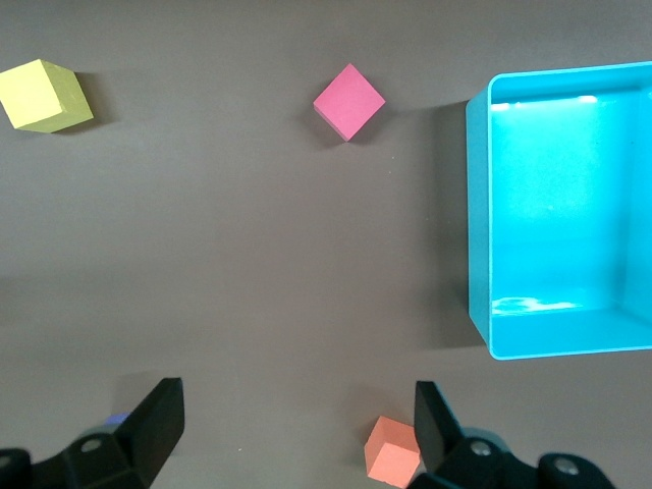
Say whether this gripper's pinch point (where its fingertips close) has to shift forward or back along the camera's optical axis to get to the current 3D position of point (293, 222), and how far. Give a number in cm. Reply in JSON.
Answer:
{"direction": "forward", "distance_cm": 37.4}

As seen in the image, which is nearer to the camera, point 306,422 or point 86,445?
point 86,445

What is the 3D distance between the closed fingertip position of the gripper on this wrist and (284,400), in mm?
469

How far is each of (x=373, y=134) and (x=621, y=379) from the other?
1.695 feet

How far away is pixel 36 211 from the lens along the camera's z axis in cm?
53.7

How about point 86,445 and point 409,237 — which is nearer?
point 86,445

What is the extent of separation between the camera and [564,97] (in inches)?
19.49

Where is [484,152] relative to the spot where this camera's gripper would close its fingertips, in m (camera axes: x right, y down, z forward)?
(0.185, -0.164, 0.274)

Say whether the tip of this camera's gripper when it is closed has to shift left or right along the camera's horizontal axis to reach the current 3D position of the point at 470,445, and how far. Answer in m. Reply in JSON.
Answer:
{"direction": "right", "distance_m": 0.049}

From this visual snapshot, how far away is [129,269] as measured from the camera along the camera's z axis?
55.4 cm

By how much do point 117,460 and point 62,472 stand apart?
0.040 ft

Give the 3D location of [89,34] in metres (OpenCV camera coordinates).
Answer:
(-0.300, -0.266, 0.490)

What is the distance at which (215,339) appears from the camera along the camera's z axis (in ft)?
1.888

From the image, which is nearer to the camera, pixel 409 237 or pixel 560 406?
pixel 409 237

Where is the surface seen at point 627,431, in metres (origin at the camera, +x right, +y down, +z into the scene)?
(0.458, 0.285, 0.600)

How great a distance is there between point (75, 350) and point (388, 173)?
52.3 cm

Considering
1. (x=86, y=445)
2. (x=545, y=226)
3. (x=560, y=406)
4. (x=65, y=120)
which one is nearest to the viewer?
(x=86, y=445)

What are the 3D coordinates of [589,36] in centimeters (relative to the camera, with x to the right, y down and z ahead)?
(32.6, -26.2, 48.8)

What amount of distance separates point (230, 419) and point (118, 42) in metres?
0.547

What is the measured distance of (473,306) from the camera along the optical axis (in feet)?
1.758

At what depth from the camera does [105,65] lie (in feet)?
1.632

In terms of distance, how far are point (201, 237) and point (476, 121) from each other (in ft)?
1.258

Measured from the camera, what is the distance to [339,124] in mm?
456

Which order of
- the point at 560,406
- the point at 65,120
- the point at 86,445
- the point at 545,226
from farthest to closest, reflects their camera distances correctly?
the point at 560,406
the point at 545,226
the point at 65,120
the point at 86,445

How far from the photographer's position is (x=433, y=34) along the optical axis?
0.488 meters

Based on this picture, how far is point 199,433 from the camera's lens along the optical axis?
609 millimetres

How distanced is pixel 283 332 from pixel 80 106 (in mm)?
397
